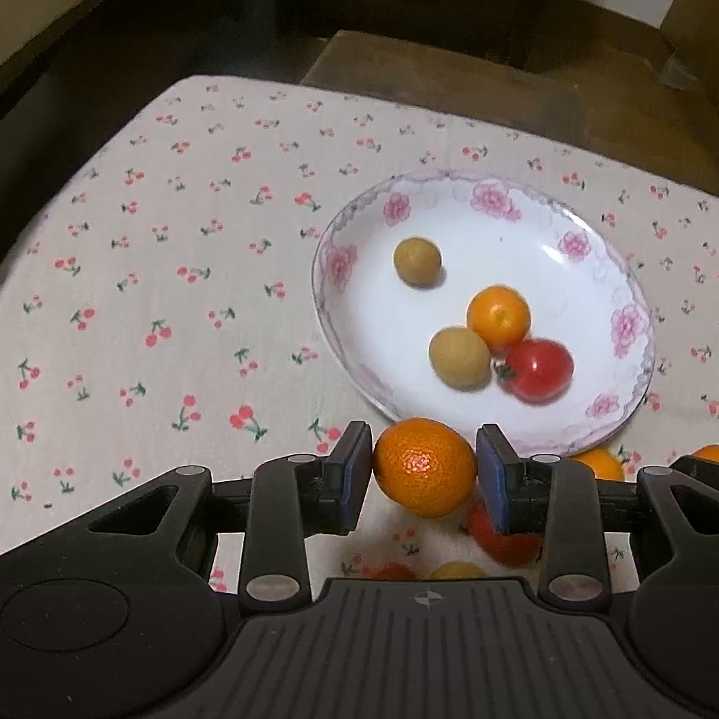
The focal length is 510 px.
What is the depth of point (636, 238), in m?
0.365
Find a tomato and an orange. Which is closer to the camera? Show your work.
Tomato: at (537, 370), depth ≈ 24.1 cm
Orange: at (423, 462), depth ≈ 14.0 cm
Depths: 14.0 < 24.1
Answer: orange
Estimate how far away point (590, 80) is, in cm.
113.6
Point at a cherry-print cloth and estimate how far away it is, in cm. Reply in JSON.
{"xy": [144, 333], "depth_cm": 23.8}
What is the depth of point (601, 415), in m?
0.237
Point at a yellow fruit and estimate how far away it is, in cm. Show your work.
Location: (457, 351)
Edges: (459, 326), (459, 389)
Size in the image = 389 − 326 = 63 px
Physical size ≈ 3.0 cm
Distance from the camera = focal length × physical size ÷ size in the image = 510 × 3.0 ÷ 63 = 24.3 cm
